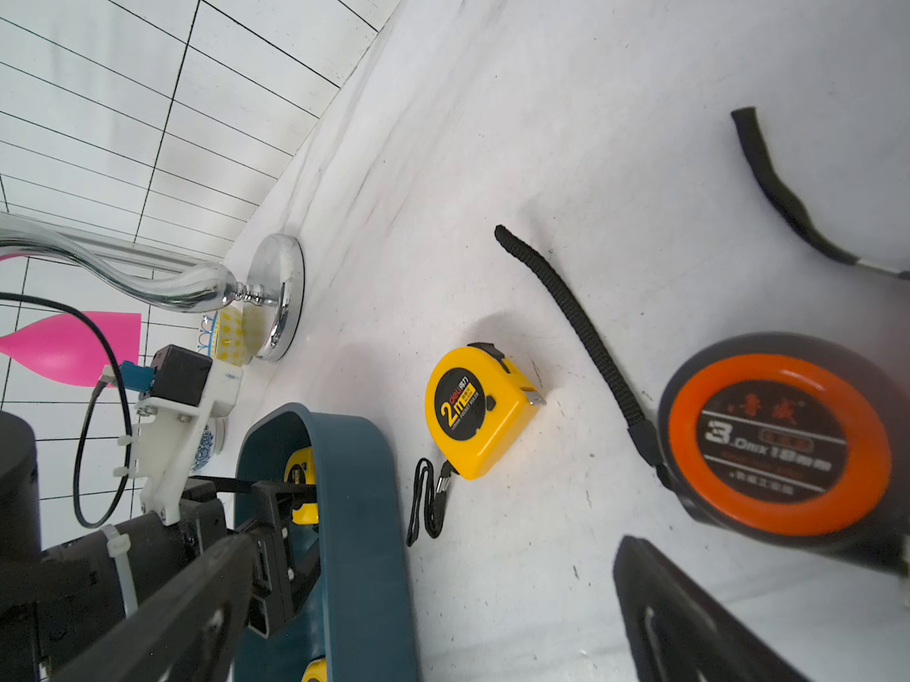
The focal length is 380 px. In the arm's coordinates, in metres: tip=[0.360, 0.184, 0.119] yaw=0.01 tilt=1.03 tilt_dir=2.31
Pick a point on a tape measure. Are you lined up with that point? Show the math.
Tape measure: pixel (791, 439)
Where the gripper would land, going straight down: (615, 510)
Offset right in the picture ≈ 0.063 m
Offset up in the picture ≈ 0.027 m
Picture right, in the arm's axes = (cos(yaw), sin(yaw)) = (cos(0.01), sin(0.01)) = (1.000, 0.010)
Picture up, in the arm's axes = (-sin(yaw), cos(yaw)) = (-0.010, 1.000)
Move = offset right · picture right + offset up · picture up = 0.063 · (1.000, 0.010) + 0.027 · (-0.010, 1.000) = (0.063, 0.028) m
Goal = tip + move = (0.360, 0.184) + (0.063, 0.028) = (0.423, 0.212) m
Distance to move = √(0.063² + 0.028²) = 0.069 m
Lined up (within 0.02 m)? 0.069 ≥ 0.02, so no
